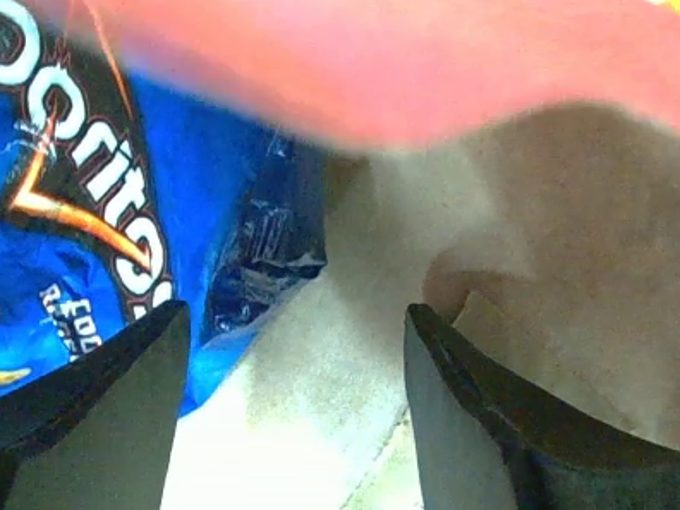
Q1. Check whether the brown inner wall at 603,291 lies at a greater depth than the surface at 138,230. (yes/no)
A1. no

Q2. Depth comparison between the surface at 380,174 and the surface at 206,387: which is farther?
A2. the surface at 206,387

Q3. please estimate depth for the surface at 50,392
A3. 9.3 cm

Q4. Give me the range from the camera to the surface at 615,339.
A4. 13.1 cm

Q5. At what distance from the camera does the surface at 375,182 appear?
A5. 16.0 cm

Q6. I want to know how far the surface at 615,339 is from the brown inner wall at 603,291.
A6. 1.0 cm

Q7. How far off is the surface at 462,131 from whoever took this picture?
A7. 14.6 cm

